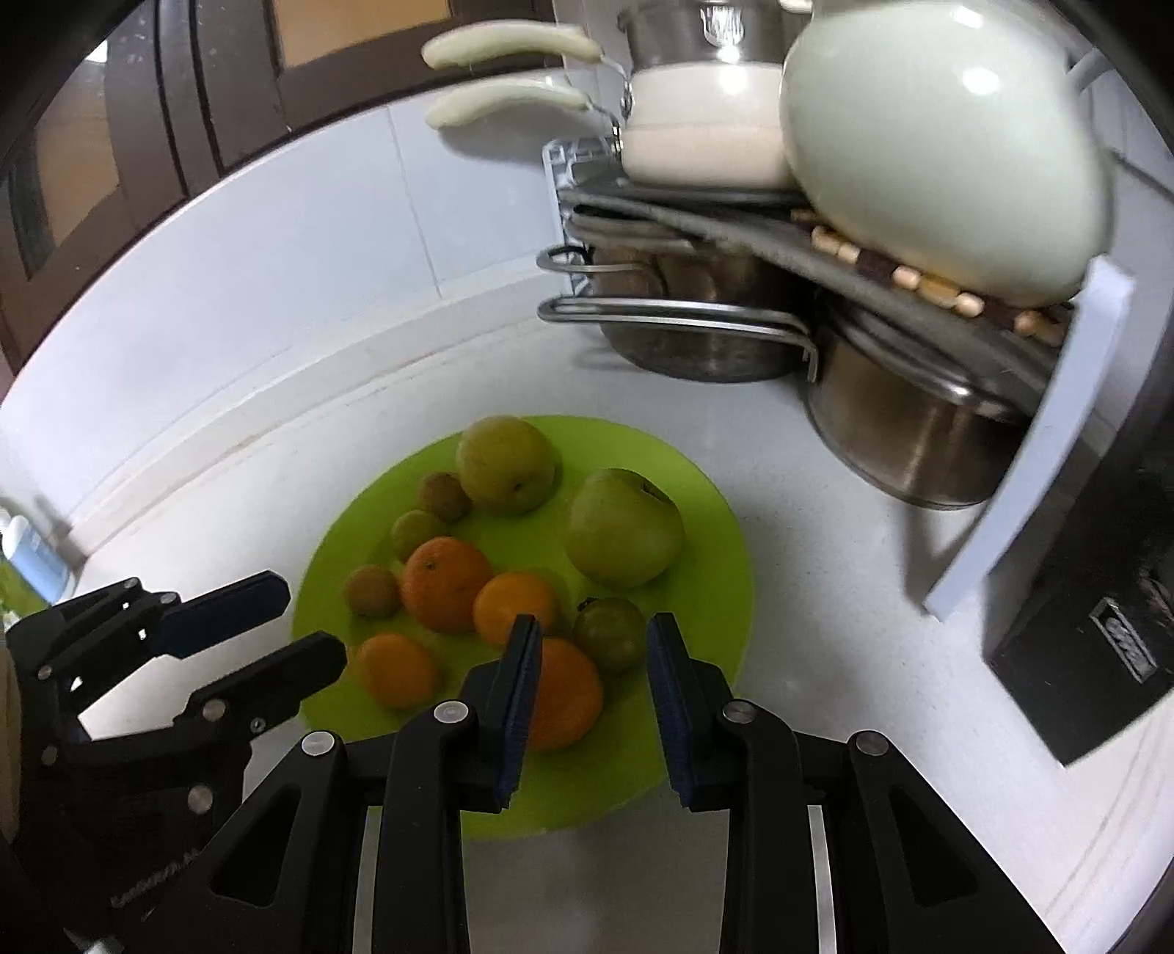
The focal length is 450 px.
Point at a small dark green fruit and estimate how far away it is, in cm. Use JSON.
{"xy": [611, 633], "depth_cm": 16.1}
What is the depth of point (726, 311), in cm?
23.8
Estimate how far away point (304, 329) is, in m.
0.333
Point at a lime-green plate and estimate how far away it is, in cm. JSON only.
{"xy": [705, 514], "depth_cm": 20.2}
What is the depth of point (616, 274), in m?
0.264
